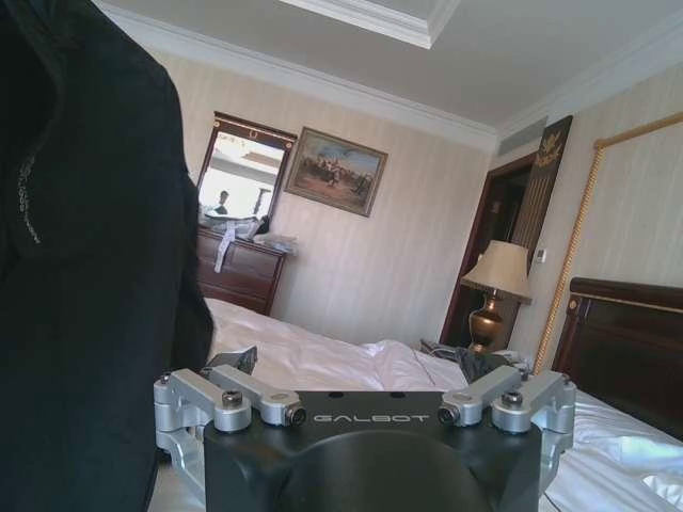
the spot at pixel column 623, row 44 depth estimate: 2.3 m
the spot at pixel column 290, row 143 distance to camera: 3.7 m
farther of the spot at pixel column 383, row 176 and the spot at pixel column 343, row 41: The spot at pixel column 383, row 176
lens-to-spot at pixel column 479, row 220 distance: 3.8 m
